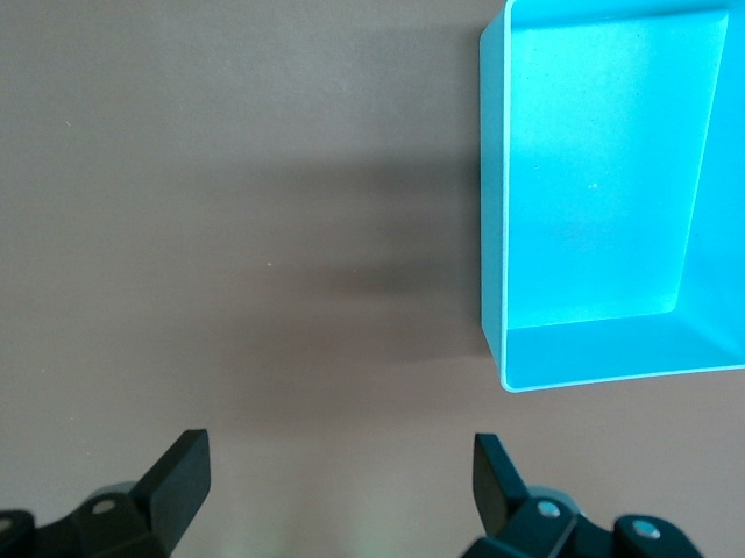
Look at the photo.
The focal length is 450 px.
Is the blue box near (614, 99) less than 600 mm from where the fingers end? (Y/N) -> Y.
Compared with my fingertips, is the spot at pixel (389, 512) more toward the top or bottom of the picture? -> Bottom.
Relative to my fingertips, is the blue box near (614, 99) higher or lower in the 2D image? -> Higher.
